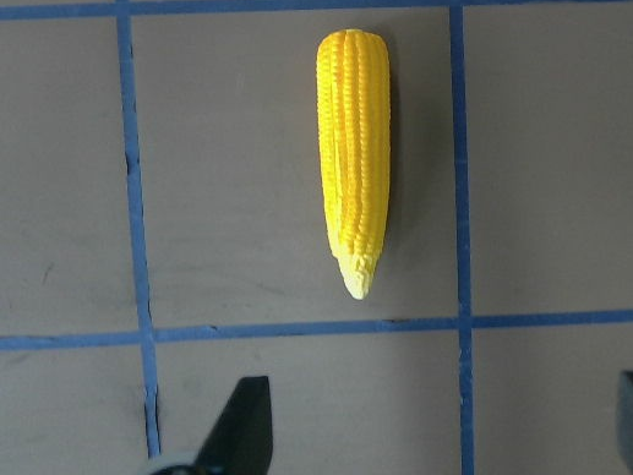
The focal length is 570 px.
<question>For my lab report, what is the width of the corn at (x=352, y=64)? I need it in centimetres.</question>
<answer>4.6 cm.</answer>
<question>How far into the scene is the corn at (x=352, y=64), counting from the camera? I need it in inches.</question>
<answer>14.7 in.</answer>
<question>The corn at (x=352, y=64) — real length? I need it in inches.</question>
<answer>7.3 in.</answer>
